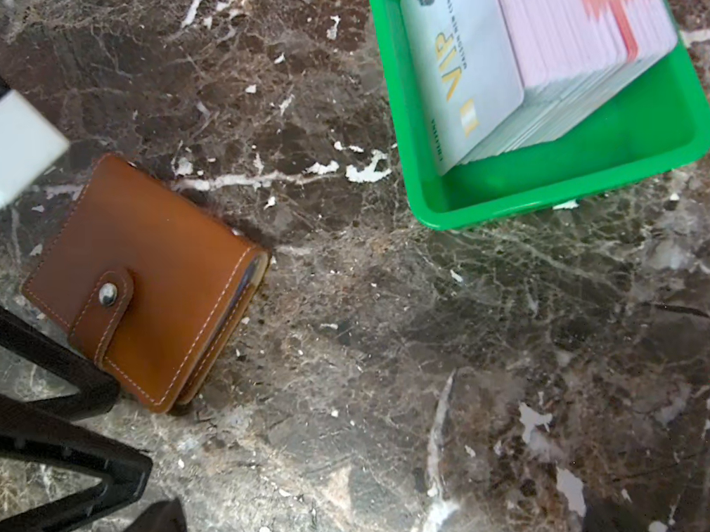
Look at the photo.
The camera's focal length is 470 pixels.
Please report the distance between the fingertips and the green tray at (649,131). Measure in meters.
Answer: 0.153 meters
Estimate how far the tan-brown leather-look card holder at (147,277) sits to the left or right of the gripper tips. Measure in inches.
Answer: left by 4.0 inches
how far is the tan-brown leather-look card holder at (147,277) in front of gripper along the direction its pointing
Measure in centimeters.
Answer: 12.8 centimeters
